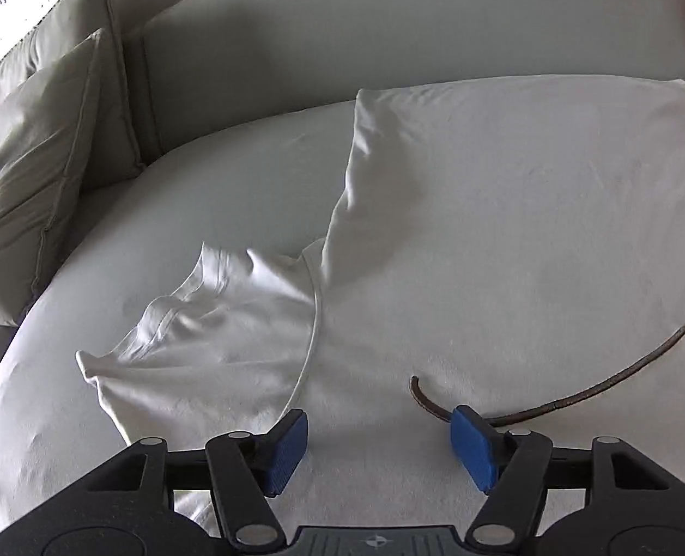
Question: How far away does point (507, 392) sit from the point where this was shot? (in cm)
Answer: 15 cm.

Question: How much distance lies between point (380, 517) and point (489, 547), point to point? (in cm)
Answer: 9 cm.

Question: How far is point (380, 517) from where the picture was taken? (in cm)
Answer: 13 cm.

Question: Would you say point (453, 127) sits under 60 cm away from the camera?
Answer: Yep.

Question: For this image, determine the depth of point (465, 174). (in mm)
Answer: 289 mm.

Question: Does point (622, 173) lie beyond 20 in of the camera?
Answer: Nope.

